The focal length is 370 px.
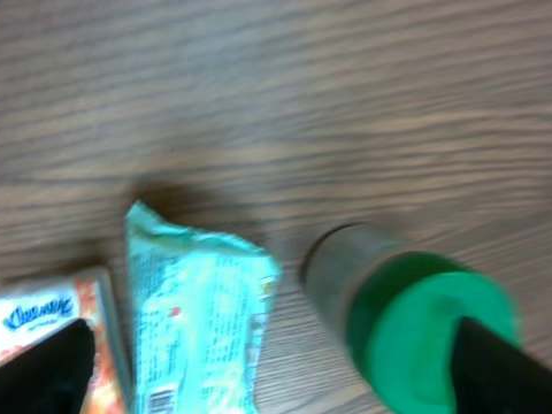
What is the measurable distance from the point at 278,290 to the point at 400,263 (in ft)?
0.27

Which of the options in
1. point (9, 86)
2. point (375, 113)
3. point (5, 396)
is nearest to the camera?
point (5, 396)

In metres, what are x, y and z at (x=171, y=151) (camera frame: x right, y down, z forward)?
(-0.054, -0.029, 0.190)

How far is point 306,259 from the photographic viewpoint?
218mm

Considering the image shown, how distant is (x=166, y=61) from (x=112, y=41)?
0.086 feet

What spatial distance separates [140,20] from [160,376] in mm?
175

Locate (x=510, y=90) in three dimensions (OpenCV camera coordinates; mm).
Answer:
(141, -71, 229)

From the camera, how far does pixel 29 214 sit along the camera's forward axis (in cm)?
17.9

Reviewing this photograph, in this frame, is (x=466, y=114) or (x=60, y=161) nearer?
(x=60, y=161)

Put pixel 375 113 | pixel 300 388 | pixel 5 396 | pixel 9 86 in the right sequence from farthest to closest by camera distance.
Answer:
1. pixel 300 388
2. pixel 375 113
3. pixel 9 86
4. pixel 5 396

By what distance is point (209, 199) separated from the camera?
0.652 ft

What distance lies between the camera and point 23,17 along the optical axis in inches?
6.49

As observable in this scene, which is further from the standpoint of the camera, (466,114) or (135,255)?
(466,114)

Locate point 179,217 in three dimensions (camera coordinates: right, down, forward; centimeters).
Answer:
(-5.1, 0.6, 19.7)

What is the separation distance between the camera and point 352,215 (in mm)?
220

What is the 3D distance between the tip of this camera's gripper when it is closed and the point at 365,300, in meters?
0.07

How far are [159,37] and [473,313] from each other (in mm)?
185

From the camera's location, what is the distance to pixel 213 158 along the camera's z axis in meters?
0.20

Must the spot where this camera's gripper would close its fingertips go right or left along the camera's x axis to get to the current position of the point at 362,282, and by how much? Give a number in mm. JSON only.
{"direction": "right", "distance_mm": 41}

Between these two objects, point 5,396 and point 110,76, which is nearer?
point 5,396

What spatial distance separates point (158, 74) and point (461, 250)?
20.8 centimetres

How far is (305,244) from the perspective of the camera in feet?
0.71

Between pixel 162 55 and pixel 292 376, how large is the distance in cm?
19.6

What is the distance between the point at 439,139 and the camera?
0.736ft

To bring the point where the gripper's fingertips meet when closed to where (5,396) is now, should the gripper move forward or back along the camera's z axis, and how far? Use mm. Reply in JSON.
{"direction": "back", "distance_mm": 30}

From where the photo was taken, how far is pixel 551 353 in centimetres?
27.5

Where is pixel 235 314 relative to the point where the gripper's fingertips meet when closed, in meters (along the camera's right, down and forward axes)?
(-0.016, 0.020, 0.090)
